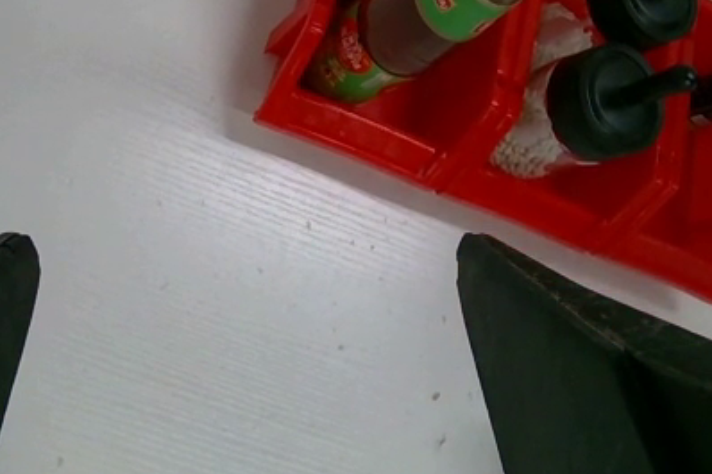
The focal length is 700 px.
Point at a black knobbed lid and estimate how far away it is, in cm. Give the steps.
Location: (603, 90)
Opposite edges: (552, 120), (693, 73)
Apparent size = √((693 - 552)² + (120 - 73)²) = 149 px
Real size ≈ 7.1 cm
Depth = focal length · real size / apparent size = 700 · 7.1 / 149 = 33.4 cm
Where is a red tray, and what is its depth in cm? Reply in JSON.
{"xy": [680, 213], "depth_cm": 51.5}
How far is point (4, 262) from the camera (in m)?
0.131
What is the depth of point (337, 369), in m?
0.400
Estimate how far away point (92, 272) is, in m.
0.362
